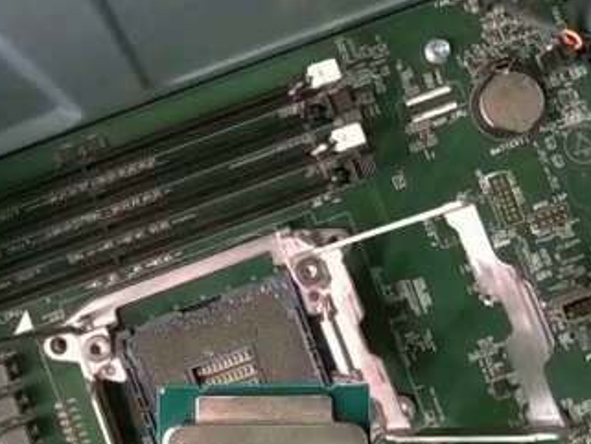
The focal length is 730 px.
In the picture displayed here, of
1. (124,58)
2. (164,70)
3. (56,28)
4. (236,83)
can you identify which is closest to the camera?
(56,28)

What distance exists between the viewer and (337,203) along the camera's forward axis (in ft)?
0.771

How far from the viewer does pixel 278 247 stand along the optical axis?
0.757ft

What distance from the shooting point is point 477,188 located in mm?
239

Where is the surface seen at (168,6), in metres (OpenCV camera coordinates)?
(-0.028, -0.048, 0.159)

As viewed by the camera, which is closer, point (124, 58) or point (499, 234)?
point (124, 58)

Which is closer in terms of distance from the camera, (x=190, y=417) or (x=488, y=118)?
(x=190, y=417)

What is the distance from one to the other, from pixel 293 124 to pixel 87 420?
0.114 meters

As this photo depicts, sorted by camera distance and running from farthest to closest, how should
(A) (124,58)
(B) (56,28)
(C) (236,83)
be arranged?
(C) (236,83) > (A) (124,58) > (B) (56,28)

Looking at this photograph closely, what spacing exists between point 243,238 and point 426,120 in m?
0.069

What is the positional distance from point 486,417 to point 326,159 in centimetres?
9.5

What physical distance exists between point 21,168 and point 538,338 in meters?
0.173

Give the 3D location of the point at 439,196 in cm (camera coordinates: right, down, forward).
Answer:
(4.5, -0.8, 23.8)

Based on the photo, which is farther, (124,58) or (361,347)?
(361,347)

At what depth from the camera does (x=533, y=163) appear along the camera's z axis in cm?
24.1

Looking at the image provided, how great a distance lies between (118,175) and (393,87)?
9.2cm

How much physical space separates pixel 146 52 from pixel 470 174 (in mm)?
112

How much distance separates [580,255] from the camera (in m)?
0.241

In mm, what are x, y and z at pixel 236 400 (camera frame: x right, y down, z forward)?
(-12, 37, 151)

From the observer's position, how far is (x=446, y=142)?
0.239 metres

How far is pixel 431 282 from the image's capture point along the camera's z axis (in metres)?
0.237

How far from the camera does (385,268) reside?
0.774 ft

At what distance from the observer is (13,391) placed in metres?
0.223
